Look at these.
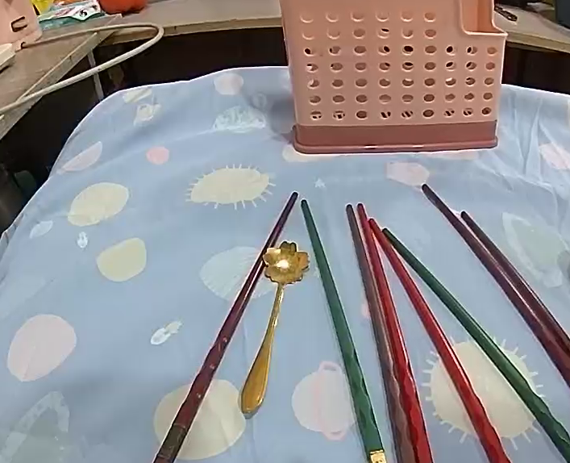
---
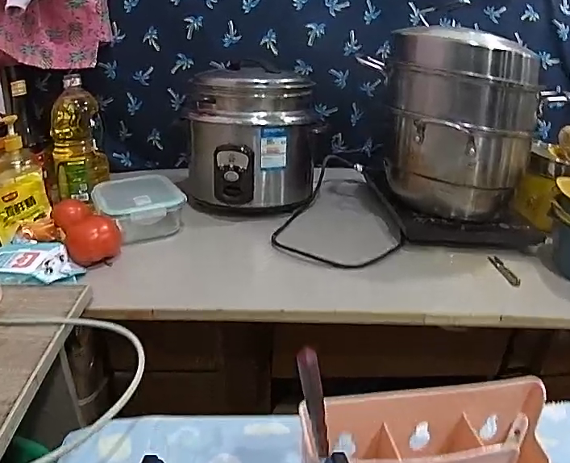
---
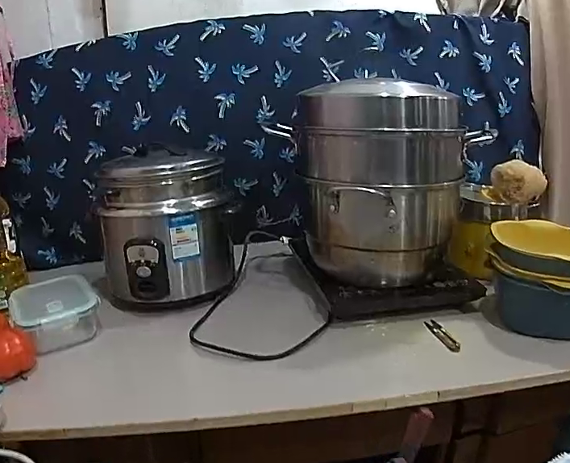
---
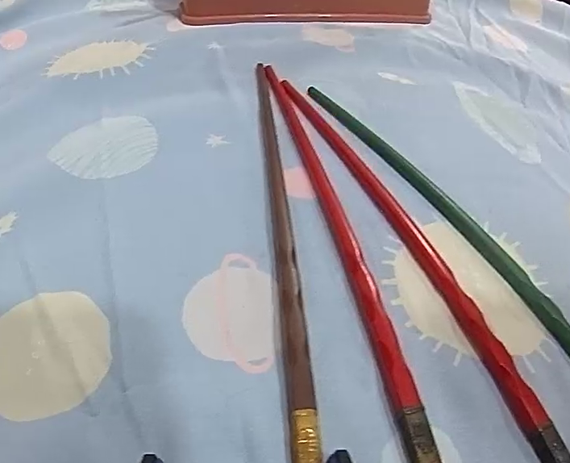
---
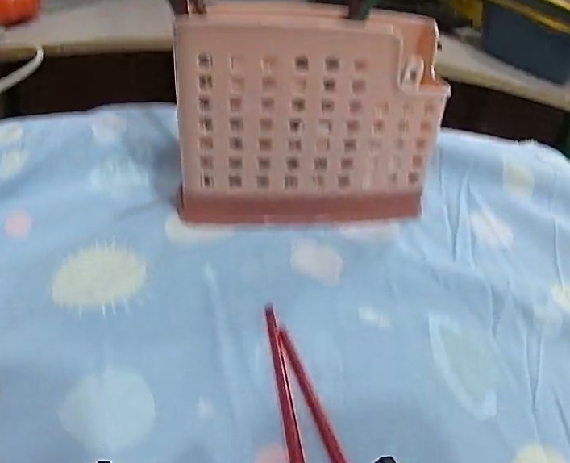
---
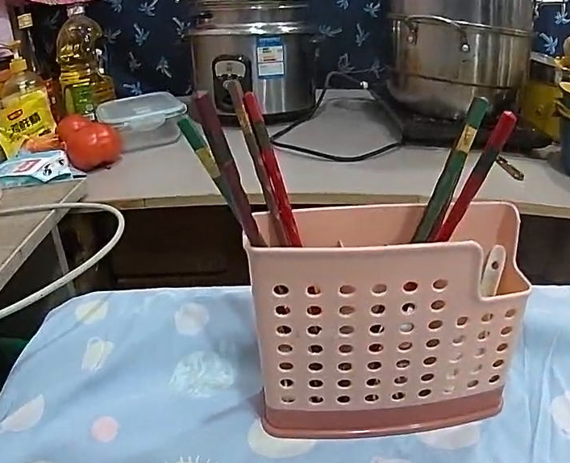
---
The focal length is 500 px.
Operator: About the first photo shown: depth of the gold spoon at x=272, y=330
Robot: 27 centimeters
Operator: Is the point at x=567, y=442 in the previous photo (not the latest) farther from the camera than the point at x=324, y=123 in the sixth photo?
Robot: No
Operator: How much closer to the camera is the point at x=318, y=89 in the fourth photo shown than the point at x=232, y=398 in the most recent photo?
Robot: 11 centimeters
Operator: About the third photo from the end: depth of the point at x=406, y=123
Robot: 24 centimeters
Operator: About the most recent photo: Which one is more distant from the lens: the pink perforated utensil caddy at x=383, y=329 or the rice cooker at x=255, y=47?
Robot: The rice cooker
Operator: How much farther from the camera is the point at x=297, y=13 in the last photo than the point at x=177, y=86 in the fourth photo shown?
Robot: 63 centimeters
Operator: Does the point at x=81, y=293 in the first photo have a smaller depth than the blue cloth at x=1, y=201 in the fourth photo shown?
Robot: No
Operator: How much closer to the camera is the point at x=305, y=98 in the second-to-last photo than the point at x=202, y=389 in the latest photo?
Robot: 7 centimeters
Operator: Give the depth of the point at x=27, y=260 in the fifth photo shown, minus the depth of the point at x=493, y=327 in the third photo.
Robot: -45 centimeters
